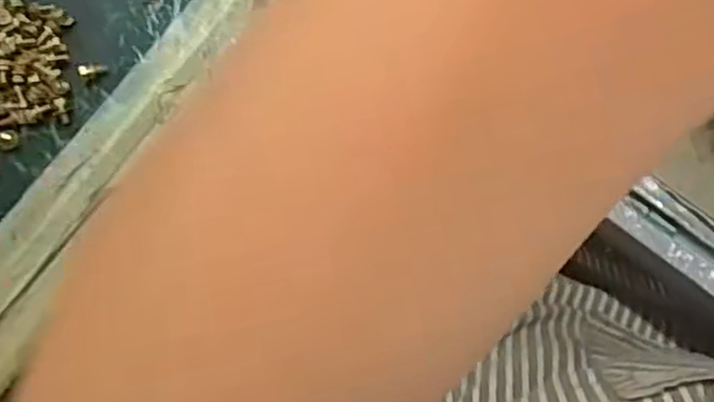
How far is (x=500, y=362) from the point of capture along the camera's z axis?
1.430ft

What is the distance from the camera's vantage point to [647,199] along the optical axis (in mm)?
432

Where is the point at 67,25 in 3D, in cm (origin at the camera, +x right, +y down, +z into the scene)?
(-18.6, -11.8, 47.9)

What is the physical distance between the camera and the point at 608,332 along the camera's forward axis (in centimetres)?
48.4

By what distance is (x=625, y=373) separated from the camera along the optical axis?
38.5cm

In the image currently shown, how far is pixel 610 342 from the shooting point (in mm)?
472

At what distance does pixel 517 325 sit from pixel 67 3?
366mm

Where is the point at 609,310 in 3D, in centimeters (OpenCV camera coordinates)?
(18.7, 7.8, 51.3)

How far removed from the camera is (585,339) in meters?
0.465

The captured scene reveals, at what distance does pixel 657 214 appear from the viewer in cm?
43.3

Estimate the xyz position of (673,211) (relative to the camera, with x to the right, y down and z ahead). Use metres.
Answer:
(0.201, 0.006, 0.428)

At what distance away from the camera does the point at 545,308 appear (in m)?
0.481

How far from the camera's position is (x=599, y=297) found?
1.692 ft
